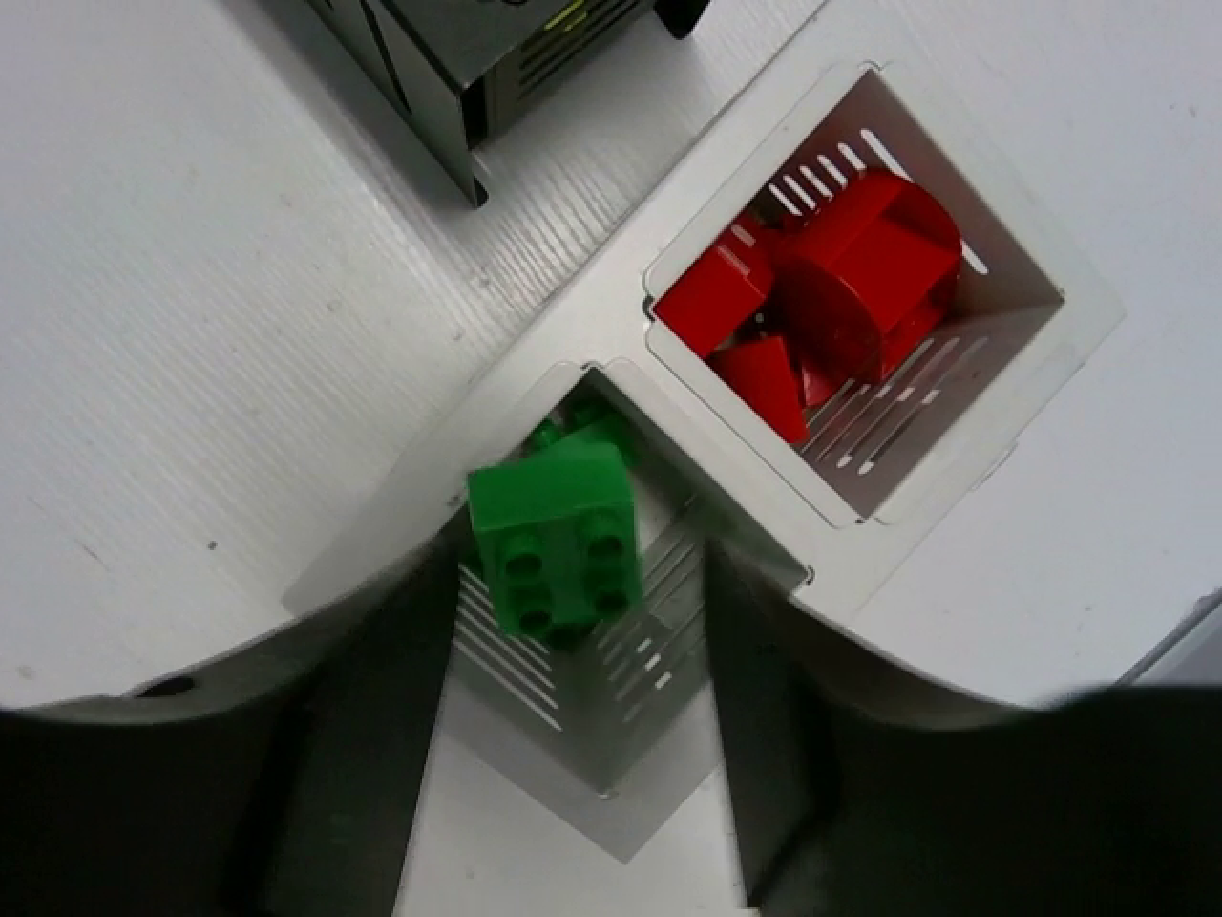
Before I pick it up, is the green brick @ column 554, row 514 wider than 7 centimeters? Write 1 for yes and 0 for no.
0
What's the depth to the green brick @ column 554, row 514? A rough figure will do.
It's 14 centimeters away.
